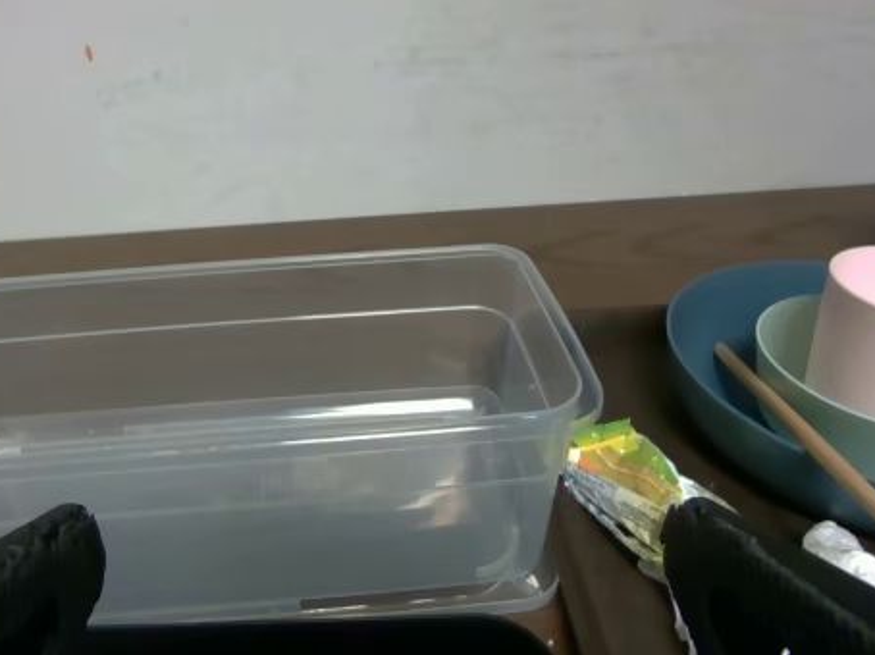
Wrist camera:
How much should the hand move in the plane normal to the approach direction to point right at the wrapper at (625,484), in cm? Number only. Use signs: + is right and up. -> 12.0, -13.6
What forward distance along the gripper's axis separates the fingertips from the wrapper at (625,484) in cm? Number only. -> 16.5
